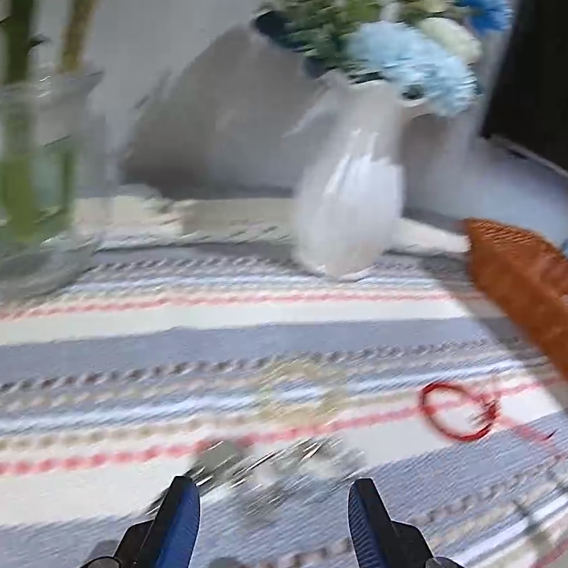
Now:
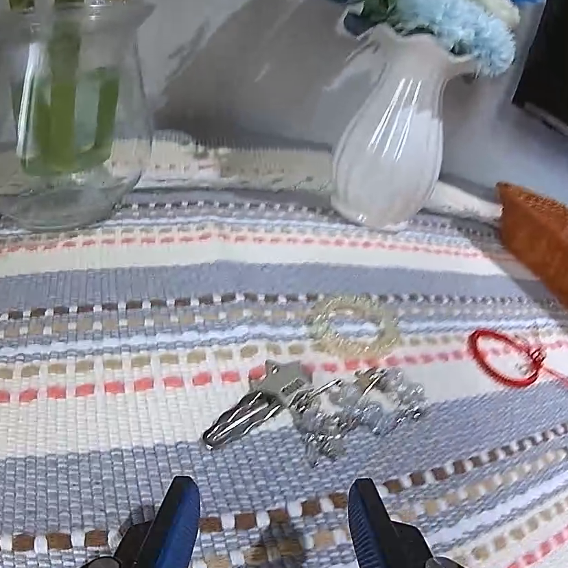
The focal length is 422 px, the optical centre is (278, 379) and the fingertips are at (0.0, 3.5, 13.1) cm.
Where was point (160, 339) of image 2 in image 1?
[114, 414]
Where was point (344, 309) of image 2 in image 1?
[293, 372]
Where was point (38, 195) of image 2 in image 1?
[9, 258]
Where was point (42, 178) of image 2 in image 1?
[12, 241]
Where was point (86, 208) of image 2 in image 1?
[54, 271]
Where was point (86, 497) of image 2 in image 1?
[51, 563]
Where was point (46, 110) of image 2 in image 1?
[9, 181]
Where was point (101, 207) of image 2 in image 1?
[68, 270]
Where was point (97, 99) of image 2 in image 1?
[55, 170]
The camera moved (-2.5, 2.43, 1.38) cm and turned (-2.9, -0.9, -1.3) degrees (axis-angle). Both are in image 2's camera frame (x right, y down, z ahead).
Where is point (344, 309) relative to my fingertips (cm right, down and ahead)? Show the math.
Same point in image 1: (293, 372)
Lens distortion: small
Without the rotation = (293, 372) rotated by (2.9, 0.9, 1.3) degrees = (300, 351)
Shift in x = 300 - 344 = -44 px
Pixels from centre = 300 - 278 = 22 px
Depth = (focal length * move right - pixels from centre * move ahead) / shift = (422 * (-2.5) - 22 * 1.38) / (-44) = (-1055 - 30.36) / (-44) = -1085.36 / (-44) = 24.7 cm
Right of the camera = (x - centre x) * depth / focal length = (344 - 278) * 24.7 / 422 = 3.9 cm
Down from the camera = (y - centre y) * depth / focal length = (309 - 379) * 24.7 / 422 = -4.1 cm
From the fingertips = (right, down, depth) - fingertips = (3.9, -4.1, 24.7) - (0.0, 3.5, 13.1) = (3.9, -7.6, 11.6) cm
Between the fingers? no
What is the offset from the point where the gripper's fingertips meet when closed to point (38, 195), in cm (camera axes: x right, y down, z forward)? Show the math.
Same point in image 1: (9, 258)
Lens distortion: too large to triangulate
Estimated depth ~ 22.0 cm
Right of the camera ~ -15.4 cm
Down from the camera ~ -11.8 cm
From the fingertips = (right, down, depth) - fingertips = (-15.4, -11.8, 22.0) - (0.0, 3.5, 13.1) = (-15.4, -15.3, 8.9) cm
Between the fingers? no
